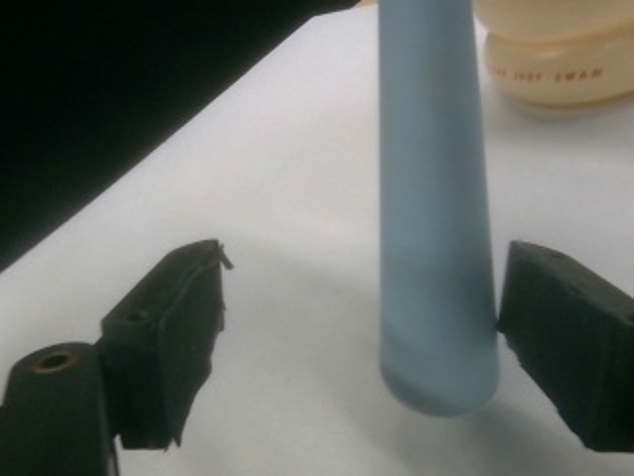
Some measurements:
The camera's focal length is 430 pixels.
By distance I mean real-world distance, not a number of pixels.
The spot at (407,262) from the spot at (205,129), distance? -> 13.7 in
Give the depth of the spot at (205,129) relative to the camera. -> 16.1 in
If you stretched a string from the spot at (466,359) straight to the spot at (268,211), how long would it be? -> 7.1 in
Tell me the distance from the camera to the spot at (436,421). -> 5.3 in
